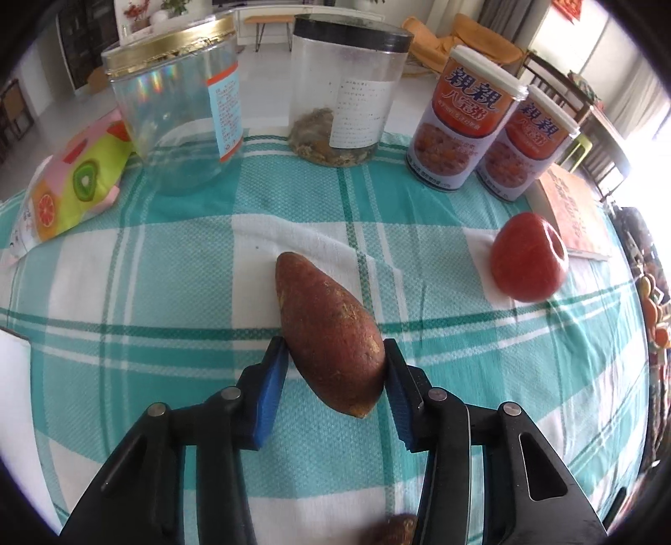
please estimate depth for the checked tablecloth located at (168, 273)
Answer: roughly 13.8 cm
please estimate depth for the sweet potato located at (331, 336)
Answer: roughly 10.2 cm
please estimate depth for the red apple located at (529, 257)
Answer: roughly 13.5 cm
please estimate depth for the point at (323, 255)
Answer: roughly 15.7 cm
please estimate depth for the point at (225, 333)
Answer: roughly 13.1 cm
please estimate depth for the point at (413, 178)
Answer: roughly 20.1 cm
